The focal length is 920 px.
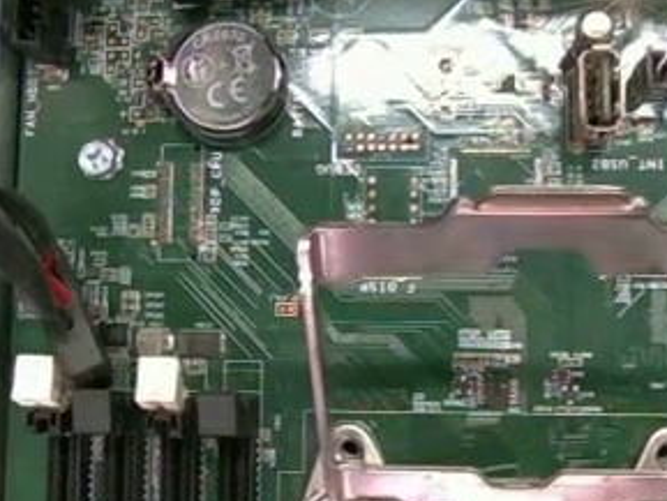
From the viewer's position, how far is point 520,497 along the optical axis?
15.1 cm

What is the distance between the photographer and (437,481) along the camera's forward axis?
0.506ft

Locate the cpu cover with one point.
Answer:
[552, 227]

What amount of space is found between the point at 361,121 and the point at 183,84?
0.032 meters

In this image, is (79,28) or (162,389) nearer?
(162,389)

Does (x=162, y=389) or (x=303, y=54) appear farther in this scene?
(x=303, y=54)

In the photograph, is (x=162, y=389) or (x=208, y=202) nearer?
(x=162, y=389)

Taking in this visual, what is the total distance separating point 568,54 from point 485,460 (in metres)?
0.073

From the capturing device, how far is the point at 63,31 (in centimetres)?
17.3

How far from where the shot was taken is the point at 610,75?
0.150m

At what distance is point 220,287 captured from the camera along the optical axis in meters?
0.166

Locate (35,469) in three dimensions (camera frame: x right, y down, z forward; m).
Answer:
(-0.053, 0.039, 0.163)

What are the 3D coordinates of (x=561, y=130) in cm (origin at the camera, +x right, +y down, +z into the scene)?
(4.1, -2.1, 16.3)

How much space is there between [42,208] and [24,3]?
3.7 centimetres

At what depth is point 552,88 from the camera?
0.538ft

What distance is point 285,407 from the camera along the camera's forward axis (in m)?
0.162

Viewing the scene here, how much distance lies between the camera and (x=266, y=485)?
0.161 metres

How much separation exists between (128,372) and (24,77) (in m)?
0.059
